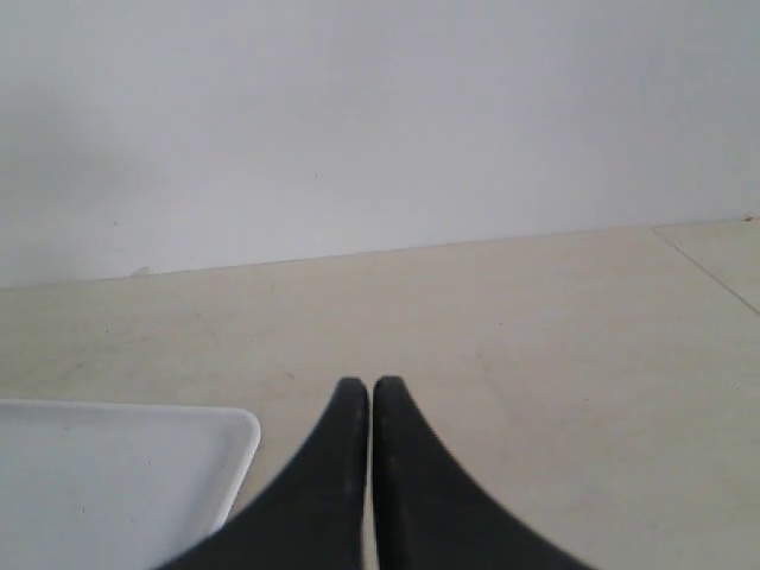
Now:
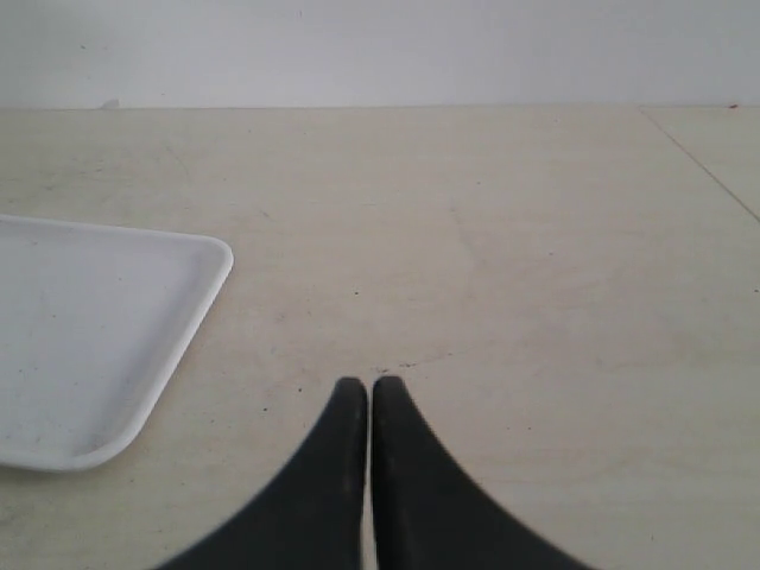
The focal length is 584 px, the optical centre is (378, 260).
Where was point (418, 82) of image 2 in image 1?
[431, 224]
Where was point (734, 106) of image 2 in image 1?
[749, 218]
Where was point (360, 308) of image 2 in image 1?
hidden
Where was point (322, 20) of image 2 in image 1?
[335, 179]
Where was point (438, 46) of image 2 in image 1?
[447, 191]
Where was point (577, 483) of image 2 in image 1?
out of view
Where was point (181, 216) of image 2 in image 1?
[208, 386]
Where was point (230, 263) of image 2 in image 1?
[258, 435]
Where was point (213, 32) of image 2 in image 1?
[235, 199]
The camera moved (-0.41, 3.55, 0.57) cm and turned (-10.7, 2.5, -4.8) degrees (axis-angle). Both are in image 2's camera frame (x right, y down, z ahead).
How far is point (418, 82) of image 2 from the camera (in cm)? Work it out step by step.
Same point in image 1: (431, 224)
Lens distortion: small
With the camera's turn undone = (431, 224) rotated by (10.7, -2.5, 4.8) degrees = (414, 116)
Parallax in y = 116 − 82 = 34 px
Pixels from centre = 116 − 260 = -144 px
Depth = (focal length × move down − pixels from centre × move ahead) / parallax = (584 × 3.55 − (-144) × 0.57) / 34 = (2073.2 − (-82.08)) / 34 = 2155.28 / 34 = 63.4 cm
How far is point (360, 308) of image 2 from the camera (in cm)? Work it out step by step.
Same point in image 1: hidden, so can't triangulate
Depth ≈ 38.7 cm
